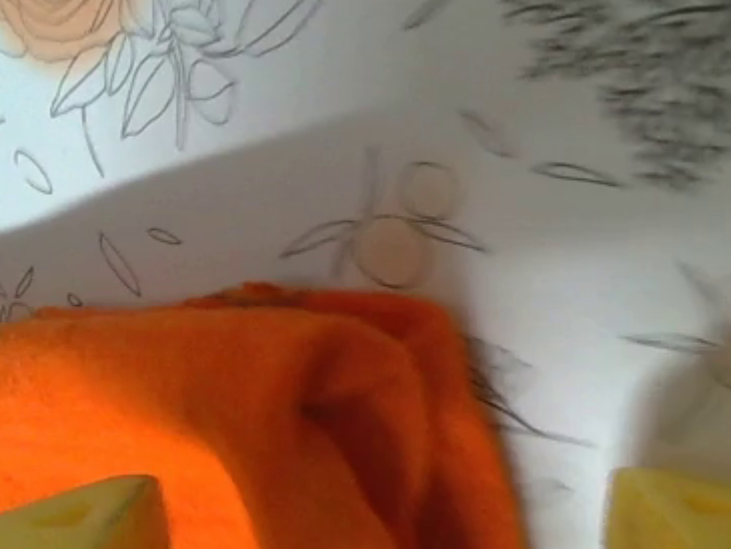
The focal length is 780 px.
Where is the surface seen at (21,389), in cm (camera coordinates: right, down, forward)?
(-5.4, 1.8, 12.5)

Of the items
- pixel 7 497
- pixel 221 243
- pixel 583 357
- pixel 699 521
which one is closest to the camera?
pixel 699 521

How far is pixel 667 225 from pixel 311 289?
5.2 centimetres

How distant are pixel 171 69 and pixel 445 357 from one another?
5.9cm

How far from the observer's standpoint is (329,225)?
0.111 meters

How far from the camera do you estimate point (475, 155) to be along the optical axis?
9.6 centimetres

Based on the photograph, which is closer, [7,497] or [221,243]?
[221,243]

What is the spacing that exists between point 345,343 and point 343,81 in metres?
0.035

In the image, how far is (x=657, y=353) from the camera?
0.093 meters

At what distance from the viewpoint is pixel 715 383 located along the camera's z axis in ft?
0.295

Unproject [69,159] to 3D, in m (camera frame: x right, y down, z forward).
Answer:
(-0.052, -0.020, 0.136)

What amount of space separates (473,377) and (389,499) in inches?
0.80

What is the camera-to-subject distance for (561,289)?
96 mm

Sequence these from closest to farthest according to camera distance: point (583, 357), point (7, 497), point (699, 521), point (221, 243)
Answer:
point (699, 521), point (583, 357), point (221, 243), point (7, 497)

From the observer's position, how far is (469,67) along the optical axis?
9.3 centimetres

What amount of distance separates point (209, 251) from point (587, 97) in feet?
0.214

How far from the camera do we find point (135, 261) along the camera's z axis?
0.135 metres

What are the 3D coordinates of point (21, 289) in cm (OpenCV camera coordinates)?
(-6.8, 0.3, 15.5)

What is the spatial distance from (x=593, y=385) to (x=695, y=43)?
4.3 cm

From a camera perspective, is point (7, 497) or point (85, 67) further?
point (7, 497)

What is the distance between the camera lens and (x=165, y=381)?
0.357 feet

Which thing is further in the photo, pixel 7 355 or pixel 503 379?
pixel 7 355

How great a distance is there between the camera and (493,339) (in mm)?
103
